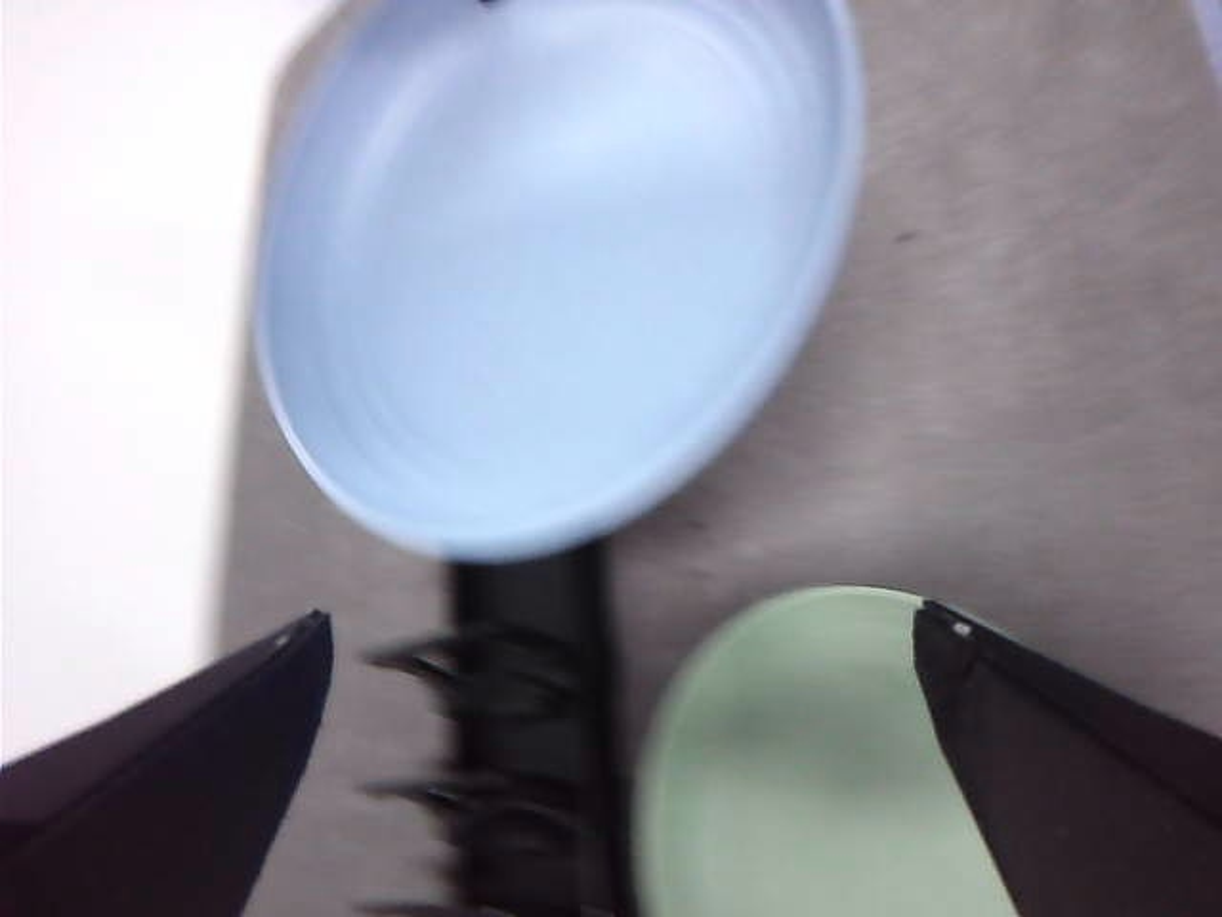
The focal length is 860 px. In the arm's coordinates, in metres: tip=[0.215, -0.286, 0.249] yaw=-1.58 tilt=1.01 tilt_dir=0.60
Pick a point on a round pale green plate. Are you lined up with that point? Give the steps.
Round pale green plate: at (799, 793)
Spot straight below the gripper: (1109, 743)
Error right in the image ≈ -0.121 m
Error up in the image ≈ -0.012 m
Image right, in the arm's axes = (cos(yaw), sin(yaw)) = (cos(-1.58), sin(-1.58)) = (-0.009, -1.000)
Image up, in the arm's axes = (-sin(yaw), cos(yaw)) = (1.000, -0.009)
Move = error right × image right + error up × image up = -0.121 × (-0.009, -1.000) + (-0.012) × (1.000, -0.009) = (-0.011, 0.121) m
Target = tip + move = (0.215, -0.286) + (-0.011, 0.121) = (0.204, -0.165) m
Length of the move = √((-0.011)² + 0.121²) = 0.121 m
Lined up (within 0.02 m)? 0.121 ≥ 0.02, so no
